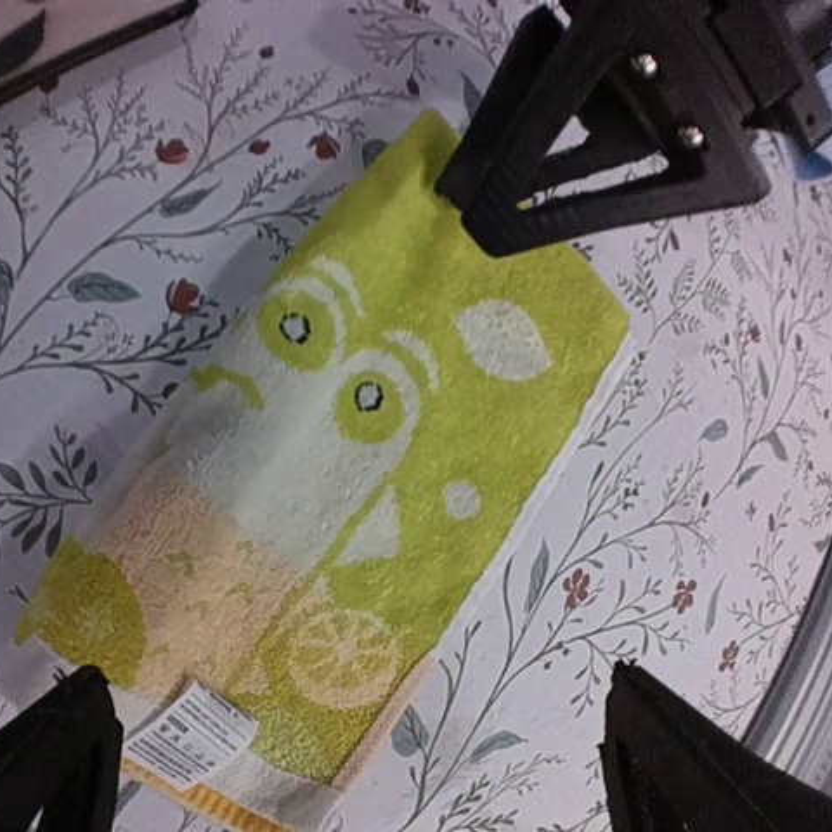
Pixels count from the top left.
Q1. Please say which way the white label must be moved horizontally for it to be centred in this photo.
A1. Right

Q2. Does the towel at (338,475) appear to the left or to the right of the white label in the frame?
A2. Right

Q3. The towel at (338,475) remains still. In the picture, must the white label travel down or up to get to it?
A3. Up

